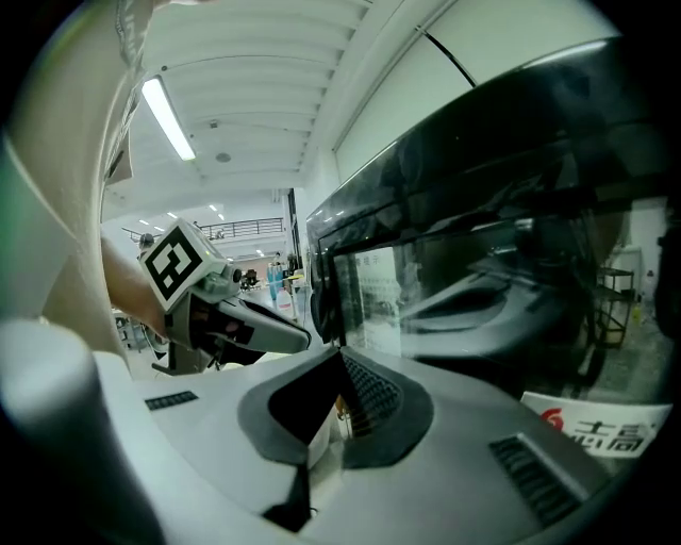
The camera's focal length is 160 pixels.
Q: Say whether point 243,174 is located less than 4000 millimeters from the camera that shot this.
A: Yes.
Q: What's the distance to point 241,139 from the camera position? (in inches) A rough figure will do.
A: Close to 67 inches.
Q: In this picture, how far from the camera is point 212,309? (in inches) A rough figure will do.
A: Approximately 5 inches.
